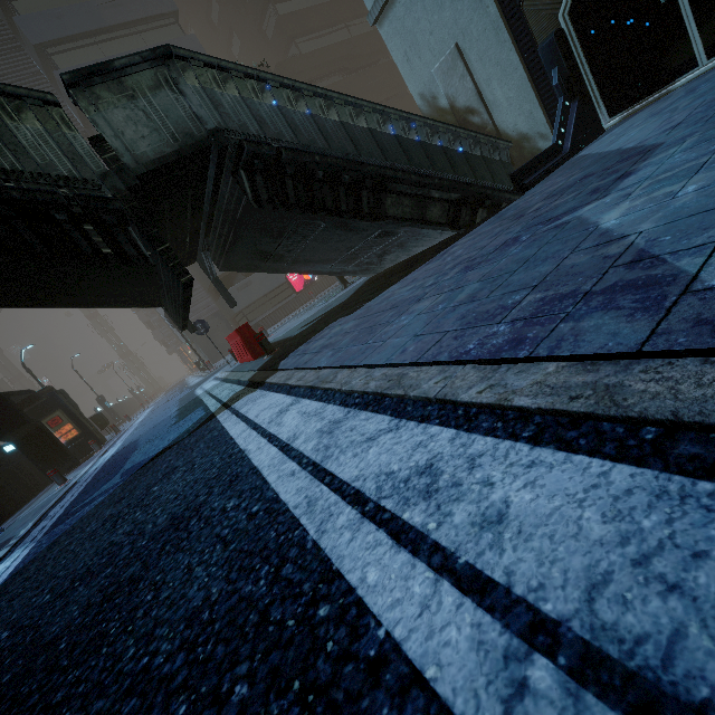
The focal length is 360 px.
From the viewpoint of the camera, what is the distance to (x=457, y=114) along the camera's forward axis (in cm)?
1040

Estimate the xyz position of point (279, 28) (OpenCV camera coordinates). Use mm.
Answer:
(-5925, -25107, 27281)

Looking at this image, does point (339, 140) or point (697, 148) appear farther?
point (339, 140)

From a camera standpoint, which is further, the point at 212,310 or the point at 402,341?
the point at 212,310

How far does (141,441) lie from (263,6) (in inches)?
1355

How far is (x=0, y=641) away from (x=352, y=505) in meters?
2.87

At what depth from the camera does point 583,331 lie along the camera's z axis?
145 cm

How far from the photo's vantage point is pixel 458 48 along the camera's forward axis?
9.36 meters

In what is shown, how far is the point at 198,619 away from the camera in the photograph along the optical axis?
137cm

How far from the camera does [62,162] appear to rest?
4.01 meters

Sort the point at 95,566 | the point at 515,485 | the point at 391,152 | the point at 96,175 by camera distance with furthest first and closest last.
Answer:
1. the point at 391,152
2. the point at 96,175
3. the point at 95,566
4. the point at 515,485

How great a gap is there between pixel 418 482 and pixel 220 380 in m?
10.7

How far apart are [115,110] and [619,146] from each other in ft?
21.4

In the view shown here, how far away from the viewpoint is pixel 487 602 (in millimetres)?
811

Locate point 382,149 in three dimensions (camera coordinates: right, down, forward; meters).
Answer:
(0.41, -3.42, 5.86)

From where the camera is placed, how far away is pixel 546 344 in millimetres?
1529

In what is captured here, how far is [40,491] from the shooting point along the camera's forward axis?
14.6 metres

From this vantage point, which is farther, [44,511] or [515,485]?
[44,511]

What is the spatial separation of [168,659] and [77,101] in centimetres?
547

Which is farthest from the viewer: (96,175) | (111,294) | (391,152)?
(111,294)

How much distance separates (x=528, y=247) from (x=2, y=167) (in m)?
5.39

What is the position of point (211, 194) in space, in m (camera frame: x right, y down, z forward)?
(-2.38, -2.65, 5.82)

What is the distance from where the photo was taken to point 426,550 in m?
1.03
